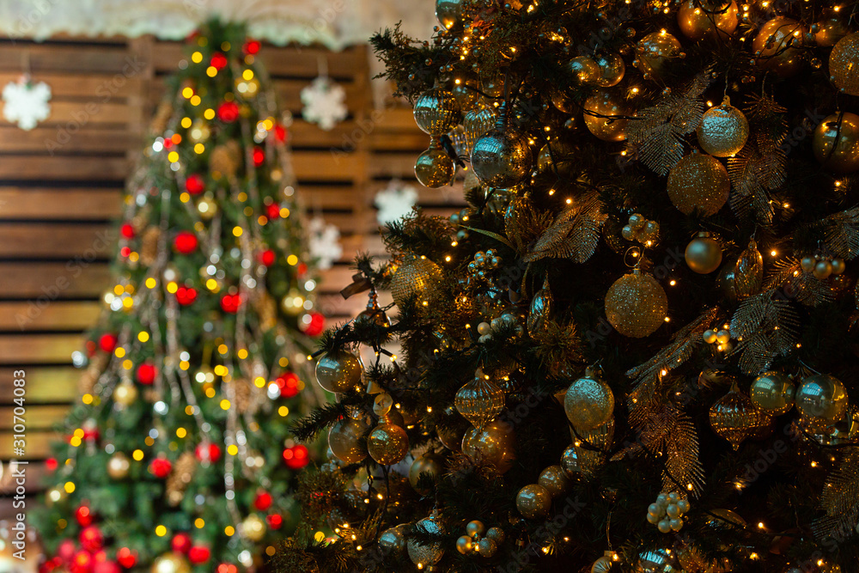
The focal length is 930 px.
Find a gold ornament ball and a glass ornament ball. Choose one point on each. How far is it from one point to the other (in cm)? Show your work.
Gold ornament ball: pixel (636, 305), depth ~ 107.1 cm
Glass ornament ball: pixel (698, 185), depth ~ 107.6 cm
Offset in the image plane ~ 15.7 cm
Depth offset = 107.6 - 107.1 = 0.5 cm
Distance = sqrt(offset in the image plane**2 + depth offset**2) = sqrt(15.7**2 + 0.5**2) = 15.7 cm
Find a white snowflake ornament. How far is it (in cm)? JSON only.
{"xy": [324, 103], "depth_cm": 326.1}
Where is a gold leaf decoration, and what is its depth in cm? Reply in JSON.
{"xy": [667, 126], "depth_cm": 109.9}
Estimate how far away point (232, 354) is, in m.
2.354
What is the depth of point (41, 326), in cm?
310.9
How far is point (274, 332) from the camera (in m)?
2.396
